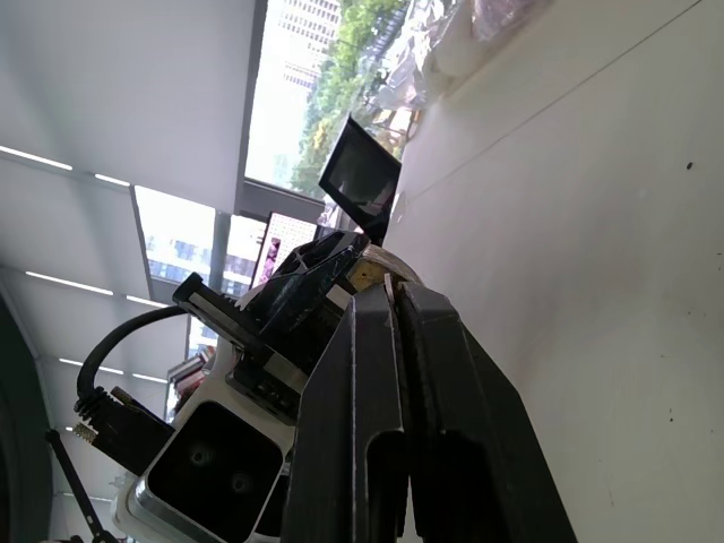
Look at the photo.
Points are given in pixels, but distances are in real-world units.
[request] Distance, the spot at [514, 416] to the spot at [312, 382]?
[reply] approx 29 mm
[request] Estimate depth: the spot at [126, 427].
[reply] Somewhere near 152 mm.
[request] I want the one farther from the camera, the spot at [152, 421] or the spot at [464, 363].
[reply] The spot at [152, 421] is farther.
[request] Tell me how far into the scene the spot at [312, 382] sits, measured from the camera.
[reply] Somewhere near 67 mm.
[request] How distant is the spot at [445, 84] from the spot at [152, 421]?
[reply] 490 mm
